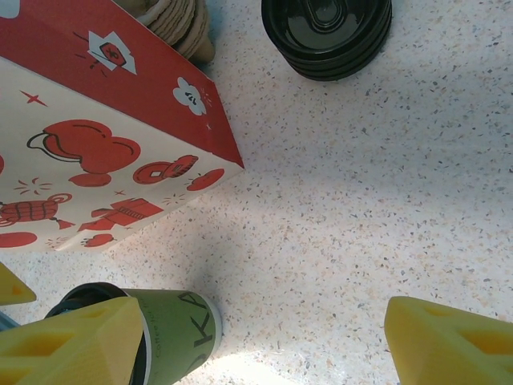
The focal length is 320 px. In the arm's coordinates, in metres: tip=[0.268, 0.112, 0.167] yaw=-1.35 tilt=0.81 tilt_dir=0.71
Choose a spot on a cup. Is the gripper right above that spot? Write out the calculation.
Cup: at (180, 338)
Where the gripper would land: (358, 286)
Offset right in the picture ≈ -0.110 m
Offset up in the picture ≈ -0.033 m
Picture right, in the arm's axes = (cos(yaw), sin(yaw)) = (cos(-1.35), sin(-1.35)) = (0.219, -0.976)
Picture up, in the arm's axes = (-sin(yaw), cos(yaw)) = (0.976, 0.219)
Move = offset right * picture right + offset up * picture up = -0.110 * (0.219, -0.976) + (-0.033) * (0.976, 0.219) = (-0.056, 0.100) m
Goal = tip + move = (0.268, 0.112) + (-0.056, 0.100) = (0.212, 0.212) m
Length of the move = sqrt((-0.056)^2 + 0.100^2) = 0.115 m
Lined up (within 0.02 m)? 0.115 >= 0.02, so no
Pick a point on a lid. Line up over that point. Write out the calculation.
Lid: at (313, 30)
Where the gripper would land: (358, 286)
Offset right in the picture ≈ -0.010 m
Offset up in the picture ≈ 0.192 m
Picture right, in the arm's axes = (cos(yaw), sin(yaw)) = (cos(-1.35), sin(-1.35)) = (0.219, -0.976)
Picture up, in the arm's axes = (-sin(yaw), cos(yaw)) = (0.976, 0.219)
Move = offset right * picture right + offset up * picture up = -0.010 * (0.219, -0.976) + 0.192 * (0.976, 0.219) = (0.185, 0.052) m
Goal = tip + move = (0.268, 0.112) + (0.185, 0.052) = (0.453, 0.164) m
Length of the move = sqrt(0.185^2 + 0.052^2) = 0.192 m
Lined up to begin with (within 0.02 m)? 0.192 >= 0.02, so no
